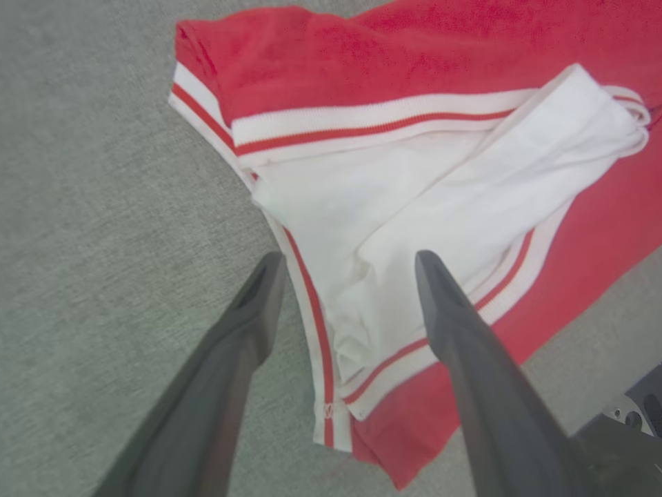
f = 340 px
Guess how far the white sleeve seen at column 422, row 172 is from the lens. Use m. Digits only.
0.13

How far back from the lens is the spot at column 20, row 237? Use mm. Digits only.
139

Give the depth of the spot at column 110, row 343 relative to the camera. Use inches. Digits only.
5

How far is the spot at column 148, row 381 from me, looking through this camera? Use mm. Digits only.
139

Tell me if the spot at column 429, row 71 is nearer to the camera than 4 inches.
No.

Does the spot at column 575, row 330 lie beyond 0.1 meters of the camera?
Yes.

